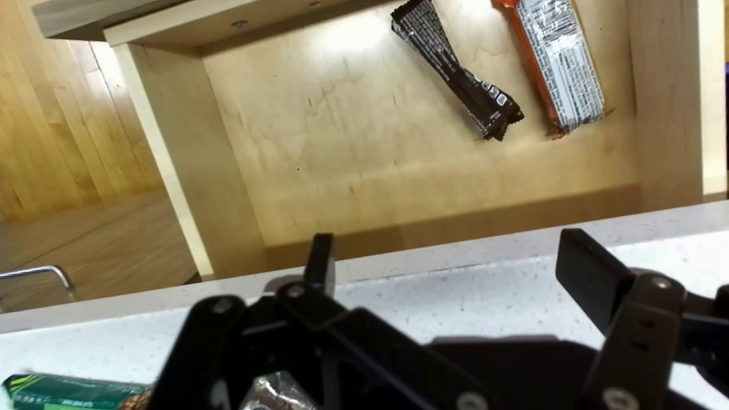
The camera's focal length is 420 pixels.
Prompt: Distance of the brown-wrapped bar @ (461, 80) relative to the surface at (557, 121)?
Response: 8.1cm.

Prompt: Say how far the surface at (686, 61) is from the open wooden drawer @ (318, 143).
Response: 26.8cm.

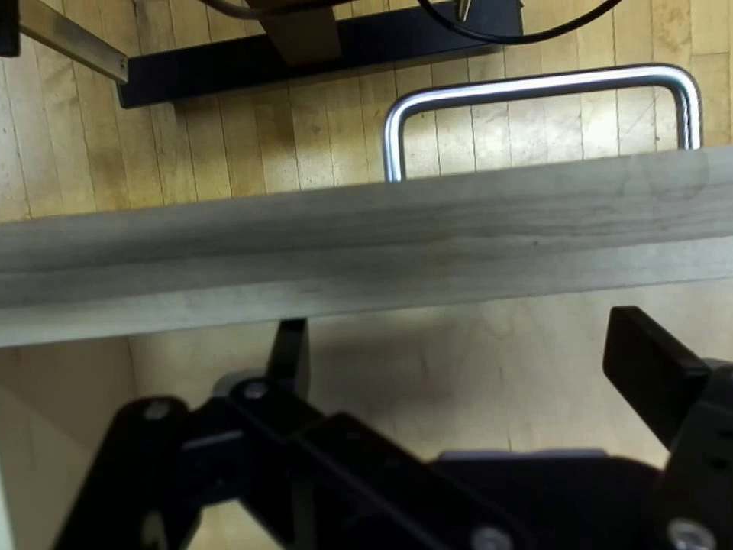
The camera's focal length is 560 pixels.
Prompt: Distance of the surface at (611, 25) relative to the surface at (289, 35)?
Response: 54.7cm.

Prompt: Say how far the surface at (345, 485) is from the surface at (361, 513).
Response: 0.5cm.

